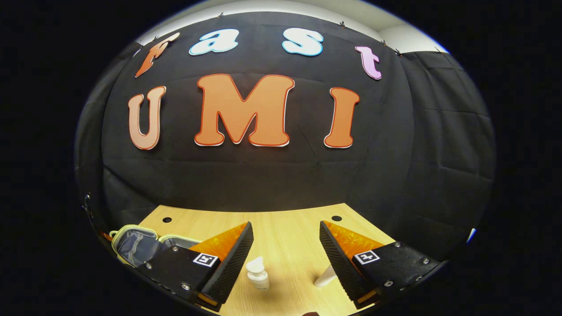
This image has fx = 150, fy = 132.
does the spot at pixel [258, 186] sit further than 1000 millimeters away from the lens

no

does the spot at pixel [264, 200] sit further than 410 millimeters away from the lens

yes

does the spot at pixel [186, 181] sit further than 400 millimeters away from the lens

yes

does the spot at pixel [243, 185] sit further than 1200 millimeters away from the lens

no

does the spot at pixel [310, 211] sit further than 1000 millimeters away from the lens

no

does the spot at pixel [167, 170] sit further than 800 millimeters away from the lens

no

